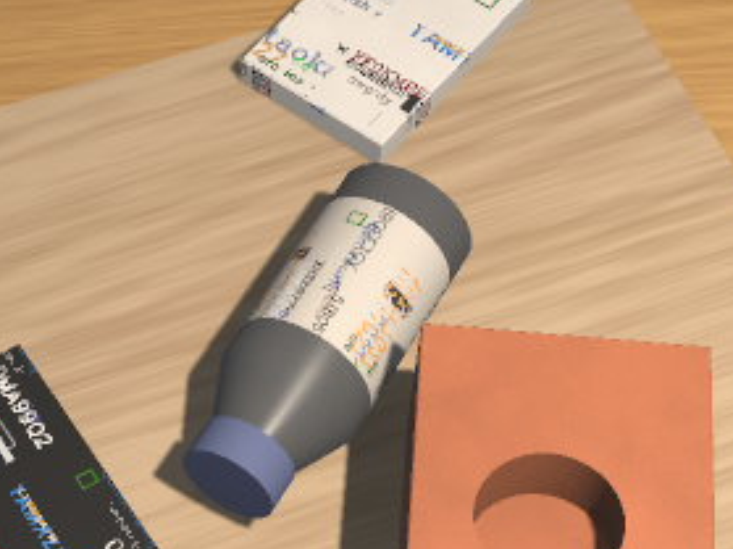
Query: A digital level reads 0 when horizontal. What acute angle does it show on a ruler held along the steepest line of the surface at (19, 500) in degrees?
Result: 0 degrees
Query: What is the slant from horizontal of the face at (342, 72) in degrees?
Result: 0 degrees
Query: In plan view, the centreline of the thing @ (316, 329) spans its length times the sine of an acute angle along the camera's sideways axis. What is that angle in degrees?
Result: 24 degrees
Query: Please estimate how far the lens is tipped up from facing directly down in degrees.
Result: 35 degrees
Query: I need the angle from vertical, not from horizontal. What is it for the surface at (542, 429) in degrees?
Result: 90 degrees
